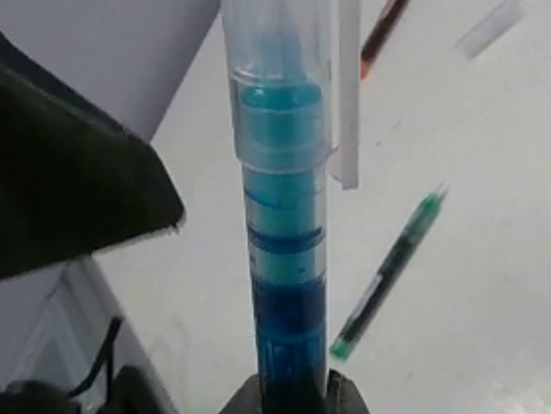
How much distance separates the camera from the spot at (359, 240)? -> About 0.499m.
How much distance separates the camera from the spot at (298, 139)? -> About 0.091m.
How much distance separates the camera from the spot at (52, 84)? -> About 0.132m.
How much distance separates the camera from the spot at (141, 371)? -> About 0.651m.
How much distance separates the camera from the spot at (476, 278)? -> About 0.418m.
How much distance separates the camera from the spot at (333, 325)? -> About 0.493m.
